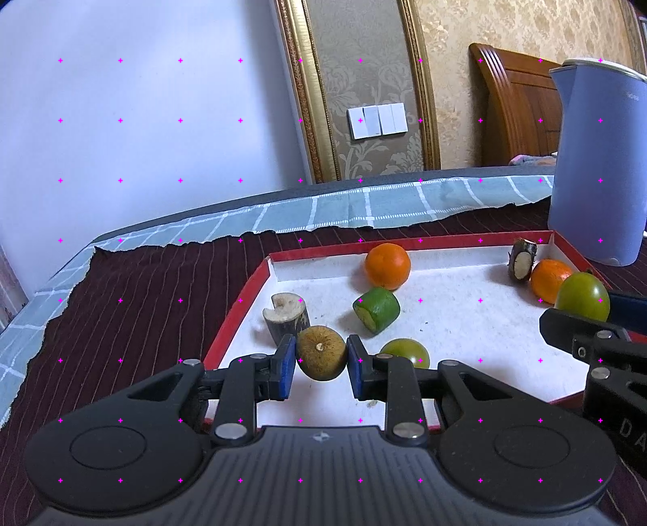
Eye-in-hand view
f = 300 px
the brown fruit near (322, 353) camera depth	136mm
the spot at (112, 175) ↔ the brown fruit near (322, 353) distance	973mm
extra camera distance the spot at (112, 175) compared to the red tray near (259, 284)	479mm
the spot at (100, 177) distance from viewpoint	754mm
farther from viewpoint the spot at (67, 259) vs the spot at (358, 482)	The spot at (67, 259)
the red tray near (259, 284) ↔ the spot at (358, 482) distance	249mm
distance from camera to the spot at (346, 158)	814mm
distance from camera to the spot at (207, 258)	411mm
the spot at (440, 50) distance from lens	746mm
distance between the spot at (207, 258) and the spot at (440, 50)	951mm
